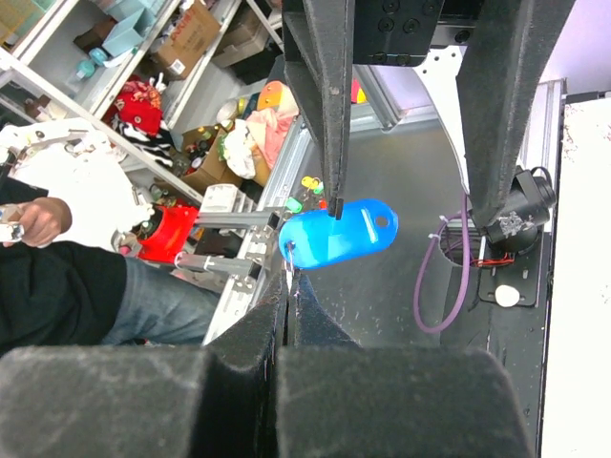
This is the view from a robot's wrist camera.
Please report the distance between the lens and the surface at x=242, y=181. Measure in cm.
218.8 cm
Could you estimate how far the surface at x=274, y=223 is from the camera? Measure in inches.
31.9 in
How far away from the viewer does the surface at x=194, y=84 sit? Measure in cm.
207.6 cm
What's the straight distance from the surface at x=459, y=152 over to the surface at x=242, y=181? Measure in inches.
72.8 in
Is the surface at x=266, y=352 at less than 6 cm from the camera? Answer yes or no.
No
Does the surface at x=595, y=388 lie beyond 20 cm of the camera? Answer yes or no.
Yes
